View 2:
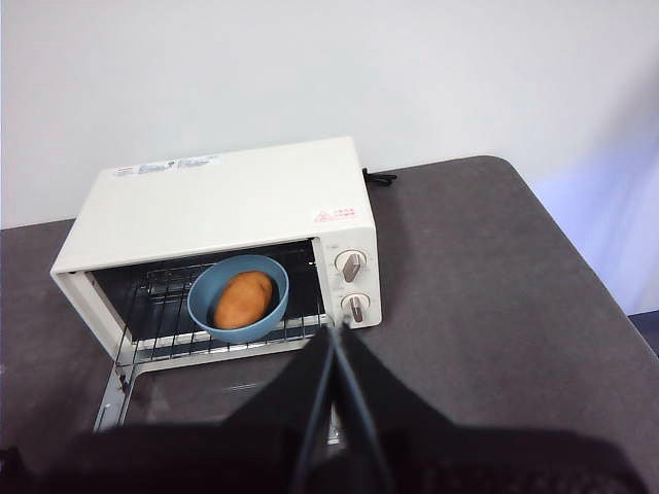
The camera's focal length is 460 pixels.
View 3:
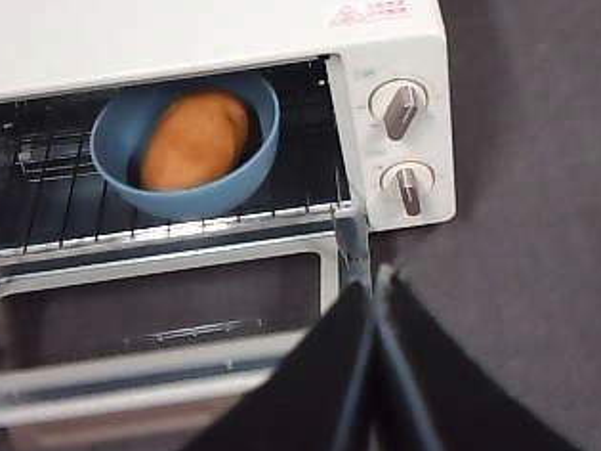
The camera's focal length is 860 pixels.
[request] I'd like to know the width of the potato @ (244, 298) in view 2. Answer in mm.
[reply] My estimate is 61mm.
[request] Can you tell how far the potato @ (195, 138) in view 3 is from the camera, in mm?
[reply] About 562mm from the camera.
